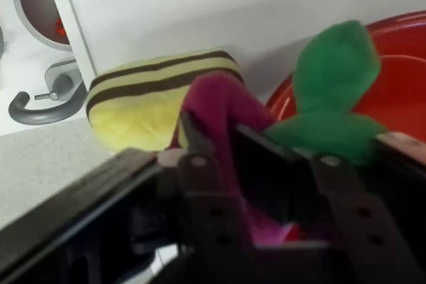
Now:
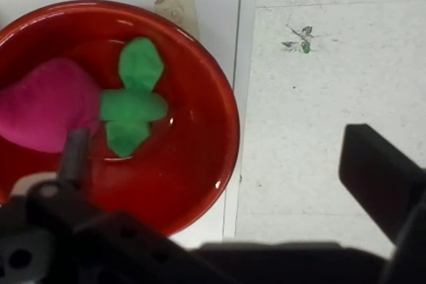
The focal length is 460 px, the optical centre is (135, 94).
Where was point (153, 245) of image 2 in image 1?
on the gripper
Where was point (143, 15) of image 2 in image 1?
out of view
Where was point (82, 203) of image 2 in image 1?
on the gripper
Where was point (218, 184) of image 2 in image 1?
out of view
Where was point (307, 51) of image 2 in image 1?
out of view
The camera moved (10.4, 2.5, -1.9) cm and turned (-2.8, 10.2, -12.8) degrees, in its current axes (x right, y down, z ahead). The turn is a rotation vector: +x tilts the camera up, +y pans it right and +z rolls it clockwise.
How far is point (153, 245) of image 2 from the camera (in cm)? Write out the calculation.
Match in image 1: it moves with the camera, so can't triangulate
Estimated depth ≈ 8.8 cm
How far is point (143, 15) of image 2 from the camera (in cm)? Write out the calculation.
Match in image 1: out of view, so can't triangulate
Estimated depth ≈ 23.0 cm
